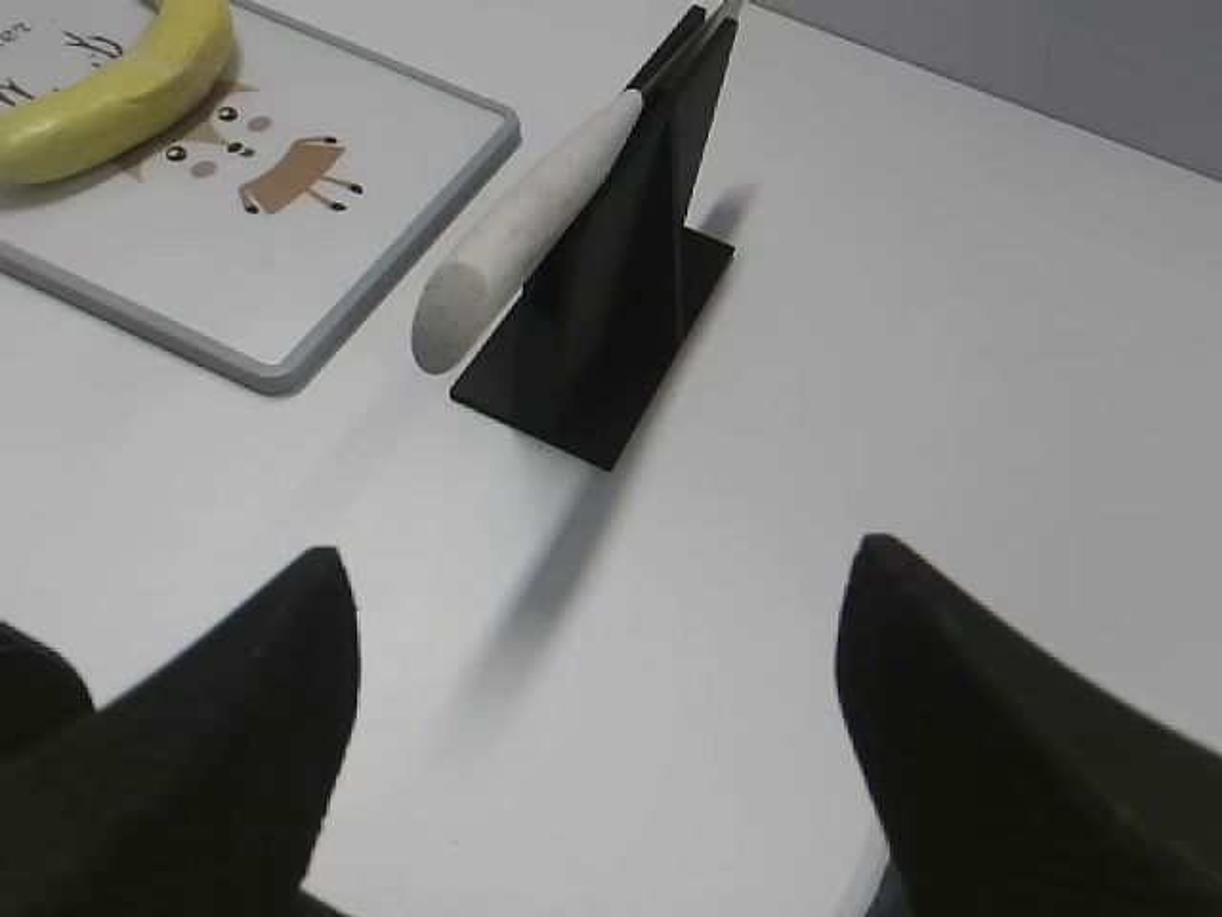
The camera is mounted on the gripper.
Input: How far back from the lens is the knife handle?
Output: 10.2 inches
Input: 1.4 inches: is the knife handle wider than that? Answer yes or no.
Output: No
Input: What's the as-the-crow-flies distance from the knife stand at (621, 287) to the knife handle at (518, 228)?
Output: 5.5 inches
